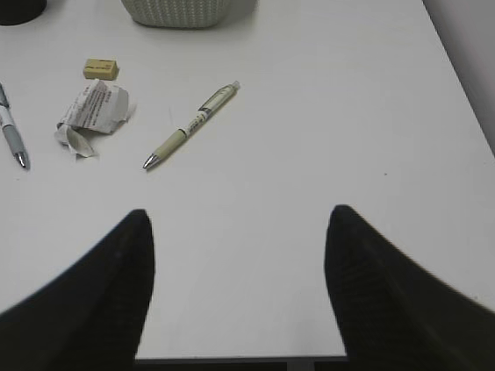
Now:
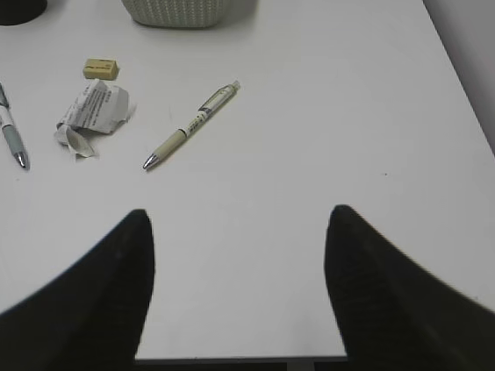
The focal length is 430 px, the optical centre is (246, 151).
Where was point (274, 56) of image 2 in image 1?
[274, 56]
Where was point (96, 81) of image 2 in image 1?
[97, 81]
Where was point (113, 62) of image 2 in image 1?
[113, 62]
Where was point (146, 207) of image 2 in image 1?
[145, 207]
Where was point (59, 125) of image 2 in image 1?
[59, 125]
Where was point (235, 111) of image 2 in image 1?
[235, 111]
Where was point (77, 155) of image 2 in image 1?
[77, 155]
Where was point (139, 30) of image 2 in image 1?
[139, 30]
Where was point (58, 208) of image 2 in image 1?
[58, 208]
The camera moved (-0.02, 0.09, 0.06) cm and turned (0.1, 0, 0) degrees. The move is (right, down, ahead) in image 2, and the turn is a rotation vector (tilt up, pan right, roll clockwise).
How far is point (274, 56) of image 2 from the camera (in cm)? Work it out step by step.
Match in image 1: (274, 56)
Lens distortion: small
Corrected for the turn = (274, 56) rotated by (-0.1, 0, 0) degrees = (274, 57)
Disparity in y = 57 - 56 = 1 px, too small to triangulate
Estimated depth ≈ 50.9 cm
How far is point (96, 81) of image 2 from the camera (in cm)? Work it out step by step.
Match in image 1: (97, 81)
Lens distortion: small
Corrected for the turn = (97, 81) rotated by (-0.1, 0, 0) degrees = (97, 82)
Disparity in x = 97 - 96 = 1 px, too small to triangulate
Estimated depth ≈ 41.0 cm
